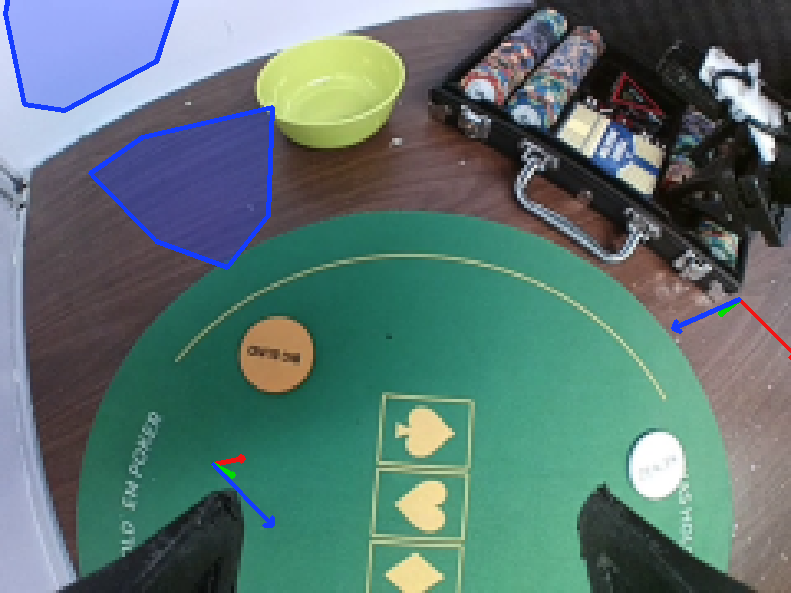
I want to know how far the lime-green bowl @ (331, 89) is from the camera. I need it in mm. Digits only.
319
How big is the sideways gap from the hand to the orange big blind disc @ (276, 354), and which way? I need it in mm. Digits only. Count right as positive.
-86
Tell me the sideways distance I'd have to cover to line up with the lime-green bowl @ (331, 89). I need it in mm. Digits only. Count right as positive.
-71
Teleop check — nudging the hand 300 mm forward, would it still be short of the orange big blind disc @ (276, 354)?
no
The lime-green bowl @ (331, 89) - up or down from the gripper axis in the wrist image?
up
